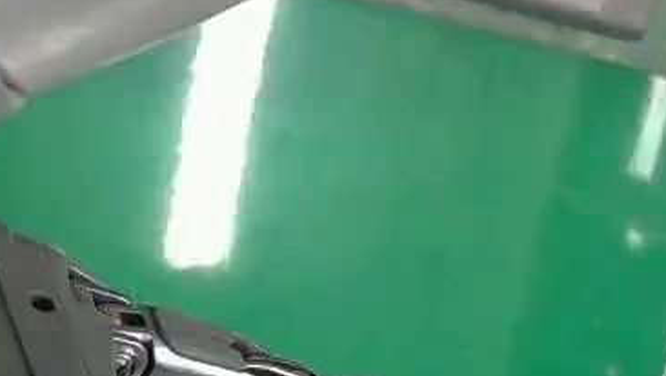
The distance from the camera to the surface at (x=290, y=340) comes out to 15.6 in.
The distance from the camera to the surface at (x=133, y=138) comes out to 12.2 in.
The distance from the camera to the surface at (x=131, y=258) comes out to 12.9 in.
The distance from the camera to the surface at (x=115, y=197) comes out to 12.4 in.
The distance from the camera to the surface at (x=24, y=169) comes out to 11.4 in.
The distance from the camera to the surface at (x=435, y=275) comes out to 17.8 in.
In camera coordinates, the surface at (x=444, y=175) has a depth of 16.7 in.
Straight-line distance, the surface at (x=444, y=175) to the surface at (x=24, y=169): 8.3 in.
